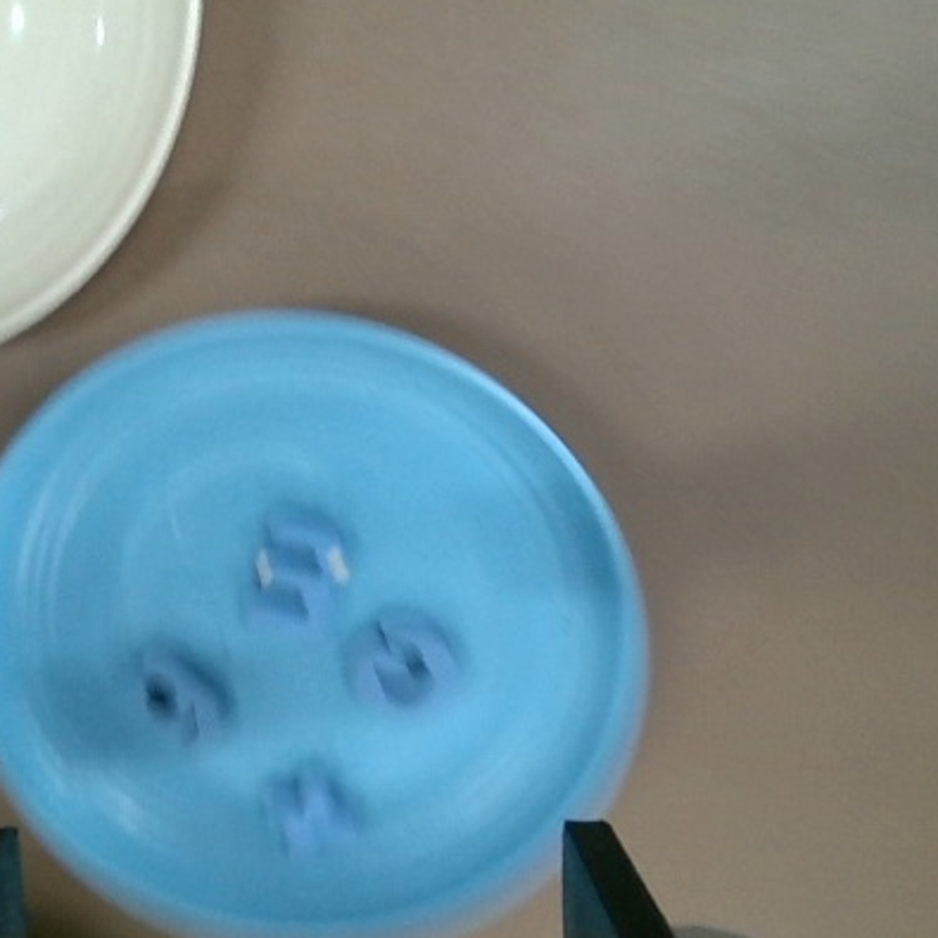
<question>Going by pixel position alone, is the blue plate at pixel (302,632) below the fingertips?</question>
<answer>No.</answer>
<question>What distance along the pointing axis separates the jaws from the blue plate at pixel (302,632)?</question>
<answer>It's 4.9 in.</answer>
